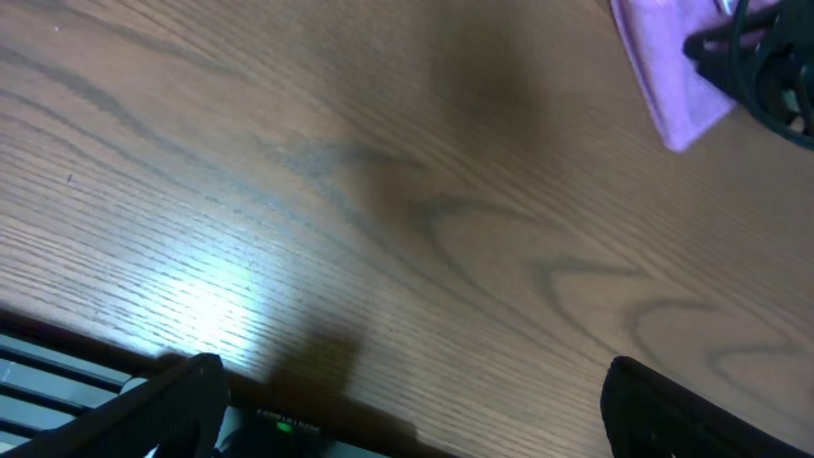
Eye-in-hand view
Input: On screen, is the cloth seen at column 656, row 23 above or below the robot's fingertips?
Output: above
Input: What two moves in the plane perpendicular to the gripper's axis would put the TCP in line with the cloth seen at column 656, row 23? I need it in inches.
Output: 8.3 right, then 3.0 up
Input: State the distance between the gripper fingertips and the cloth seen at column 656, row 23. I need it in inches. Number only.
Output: 15.4
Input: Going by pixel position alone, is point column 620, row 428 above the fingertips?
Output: no
